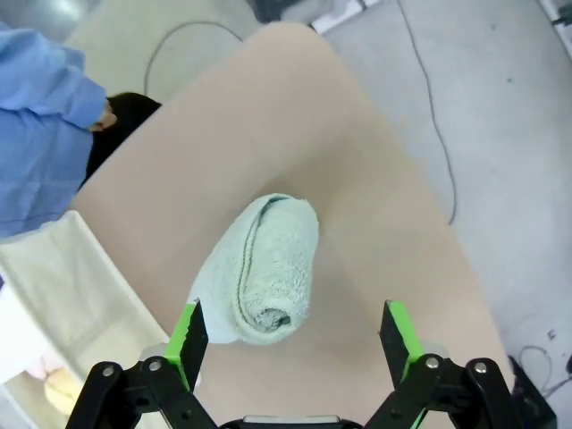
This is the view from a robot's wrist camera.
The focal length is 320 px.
| spatial distance pixel <11, 250> to pixel <374, 273> (m) | 0.373 |
| pixel <545, 350> ↔ pixel <525, 228> distance (m) | 0.802 |
| pixel <270, 99> depth value (m) | 0.304 |
